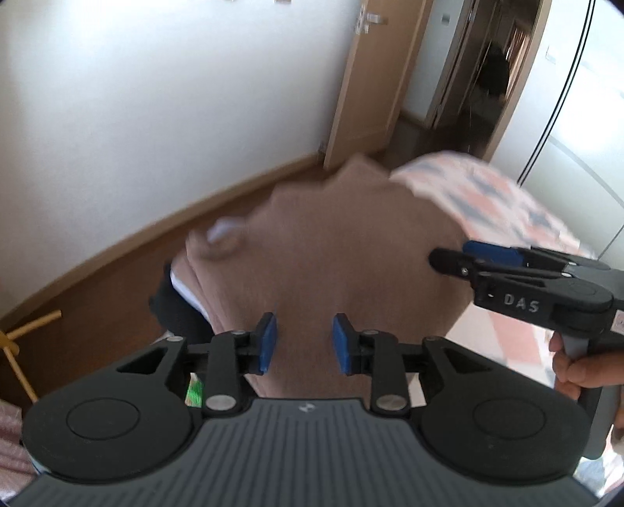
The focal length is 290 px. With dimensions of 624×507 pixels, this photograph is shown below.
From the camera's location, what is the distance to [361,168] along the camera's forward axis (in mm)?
278

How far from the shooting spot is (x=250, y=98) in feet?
3.86

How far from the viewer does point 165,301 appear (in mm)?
229

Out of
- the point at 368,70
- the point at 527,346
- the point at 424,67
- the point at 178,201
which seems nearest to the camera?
the point at 527,346

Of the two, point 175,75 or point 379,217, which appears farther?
point 175,75

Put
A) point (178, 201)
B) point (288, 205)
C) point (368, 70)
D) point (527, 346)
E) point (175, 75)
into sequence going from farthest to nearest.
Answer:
1. point (368, 70)
2. point (178, 201)
3. point (175, 75)
4. point (527, 346)
5. point (288, 205)

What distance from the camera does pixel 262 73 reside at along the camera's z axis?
112.4cm

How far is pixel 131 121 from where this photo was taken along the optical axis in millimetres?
824

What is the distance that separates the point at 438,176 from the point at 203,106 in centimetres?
93.0

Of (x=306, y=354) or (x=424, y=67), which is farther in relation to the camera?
(x=424, y=67)

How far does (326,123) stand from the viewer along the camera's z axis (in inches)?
67.96

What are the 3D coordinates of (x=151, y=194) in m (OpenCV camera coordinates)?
(-0.657, -0.232, 1.087)

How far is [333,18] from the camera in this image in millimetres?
1139

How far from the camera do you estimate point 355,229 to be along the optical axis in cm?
21.0

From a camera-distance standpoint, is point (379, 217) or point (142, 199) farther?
point (142, 199)

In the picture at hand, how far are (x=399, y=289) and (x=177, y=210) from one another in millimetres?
1277

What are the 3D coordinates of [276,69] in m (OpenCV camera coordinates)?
(-0.143, -0.840, 1.162)

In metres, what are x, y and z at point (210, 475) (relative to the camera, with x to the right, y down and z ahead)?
(-0.017, 0.040, 0.037)

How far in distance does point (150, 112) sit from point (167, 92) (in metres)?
0.10

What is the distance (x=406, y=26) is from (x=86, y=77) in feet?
6.03

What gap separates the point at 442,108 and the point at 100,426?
3744 mm

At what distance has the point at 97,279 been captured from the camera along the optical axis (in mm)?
997

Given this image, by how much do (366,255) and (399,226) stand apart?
0.156 ft
